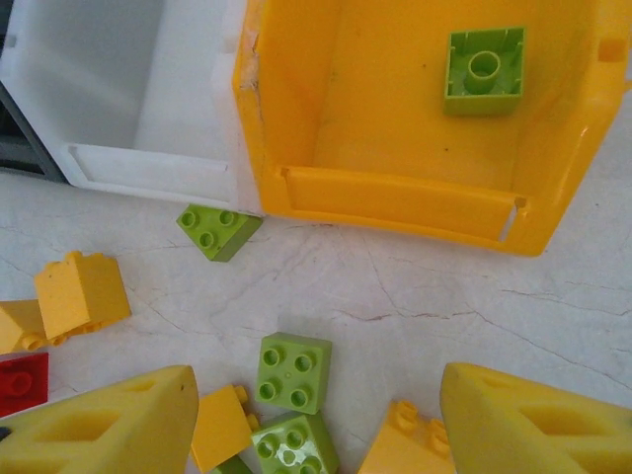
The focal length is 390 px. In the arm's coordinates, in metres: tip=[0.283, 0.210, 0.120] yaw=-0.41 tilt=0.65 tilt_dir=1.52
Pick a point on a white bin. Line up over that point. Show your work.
White bin: at (119, 83)
Spot straight below the gripper: (373, 337)
Offset right in the image ≈ -0.140 m
Offset up in the image ≈ 0.147 m
Image right, in the arm's axes = (cos(yaw), sin(yaw)) = (cos(-0.41), sin(-0.41)) = (0.917, -0.399)
Image up, in the arm's axes = (-sin(yaw), cos(yaw)) = (0.399, 0.917)
Move = offset right × image right + offset up × image up = -0.140 × (0.917, -0.399) + 0.147 × (0.399, 0.917) = (-0.070, 0.191) m
Target = tip + move = (0.283, 0.210) + (-0.070, 0.191) = (0.213, 0.401) m
Distance to move = √((-0.070)² + 0.191²) = 0.203 m
Lined up before moving (within 0.02 m)? 0.203 ≥ 0.02, so no
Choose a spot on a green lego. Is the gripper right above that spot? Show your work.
Green lego: at (292, 375)
Spot straight below the gripper: (373, 337)
Offset right in the image ≈ -0.037 m
Offset up in the image ≈ -0.017 m
Image right, in the arm's axes = (cos(yaw), sin(yaw)) = (cos(-0.41), sin(-0.41)) = (0.917, -0.399)
Image up, in the arm's axes = (-sin(yaw), cos(yaw)) = (0.399, 0.917)
Move = offset right × image right + offset up × image up = -0.037 × (0.917, -0.399) + (-0.017) × (0.399, 0.917) = (-0.041, -0.001) m
Target = tip + move = (0.283, 0.210) + (-0.041, -0.001) = (0.242, 0.209) m
Distance to move = √((-0.041)² + (-0.001)²) = 0.041 m
Lined up (within 0.02 m)? 0.041 ≥ 0.02, so no
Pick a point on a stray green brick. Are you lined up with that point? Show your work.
Stray green brick: at (292, 443)
Spot straight below the gripper: (373, 337)
Offset right in the image ≈ -0.037 m
Offset up in the image ≈ -0.048 m
Image right, in the arm's axes = (cos(yaw), sin(yaw)) = (cos(-0.41), sin(-0.41)) = (0.917, -0.399)
Image up, in the arm's axes = (-sin(yaw), cos(yaw)) = (0.399, 0.917)
Move = offset right × image right + offset up × image up = -0.037 × (0.917, -0.399) + (-0.048) × (0.399, 0.917) = (-0.053, -0.029) m
Target = tip + move = (0.283, 0.210) + (-0.053, -0.029) = (0.230, 0.181) m
Distance to move = √((-0.053)² + (-0.029)²) = 0.060 m
Lined up (within 0.02 m)? 0.060 ≥ 0.02, so no
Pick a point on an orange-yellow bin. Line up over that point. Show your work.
Orange-yellow bin: at (354, 143)
Spot straight below the gripper: (373, 337)
Offset right in the image ≈ -0.005 m
Offset up in the image ≈ 0.100 m
Image right, in the arm's axes = (cos(yaw), sin(yaw)) = (cos(-0.41), sin(-0.41)) = (0.917, -0.399)
Image up, in the arm's axes = (-sin(yaw), cos(yaw)) = (0.399, 0.917)
Move = offset right × image right + offset up × image up = -0.005 × (0.917, -0.399) + 0.100 × (0.399, 0.917) = (0.035, 0.094) m
Target = tip + move = (0.283, 0.210) + (0.035, 0.094) = (0.318, 0.304) m
Distance to move = √(0.035² + 0.094²) = 0.100 m
Lined up before moving (within 0.02 m)? 0.100 ≥ 0.02, so no
